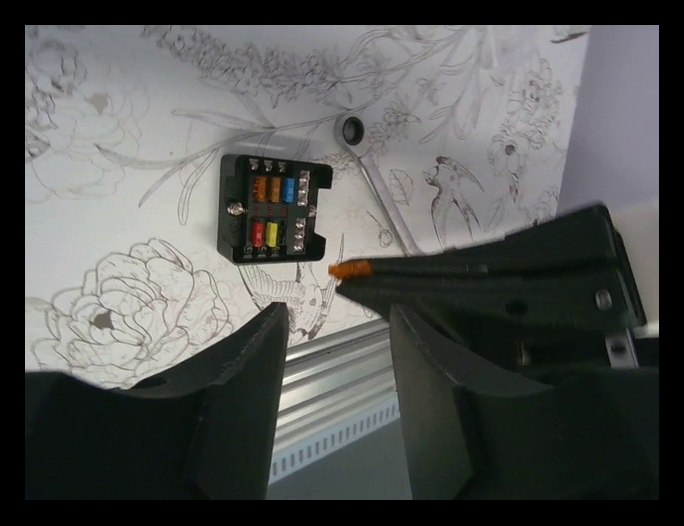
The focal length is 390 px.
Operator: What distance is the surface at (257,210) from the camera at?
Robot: 31.2 cm or so.
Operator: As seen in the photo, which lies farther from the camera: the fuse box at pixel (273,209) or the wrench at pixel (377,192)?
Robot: The wrench.
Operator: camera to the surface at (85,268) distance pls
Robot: The surface at (85,268) sits about 27.3 cm away.
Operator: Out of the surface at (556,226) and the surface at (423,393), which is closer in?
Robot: Pretty sure it's the surface at (423,393).
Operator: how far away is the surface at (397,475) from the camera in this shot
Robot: 56.2 cm, roughly.
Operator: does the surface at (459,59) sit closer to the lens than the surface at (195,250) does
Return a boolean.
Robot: False
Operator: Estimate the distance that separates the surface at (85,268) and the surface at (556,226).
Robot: ~29.8 cm
